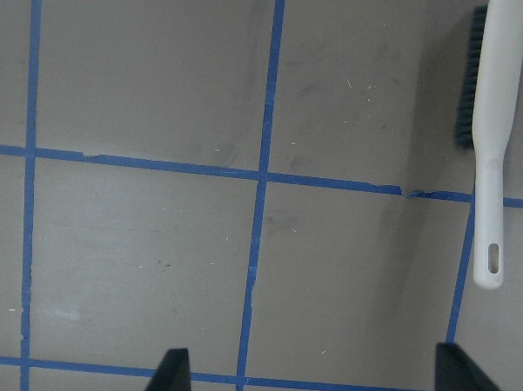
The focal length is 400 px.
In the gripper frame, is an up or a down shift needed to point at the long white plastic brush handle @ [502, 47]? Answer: up
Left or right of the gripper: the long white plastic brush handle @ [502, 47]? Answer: right
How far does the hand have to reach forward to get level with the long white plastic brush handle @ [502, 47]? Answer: 0.229 m
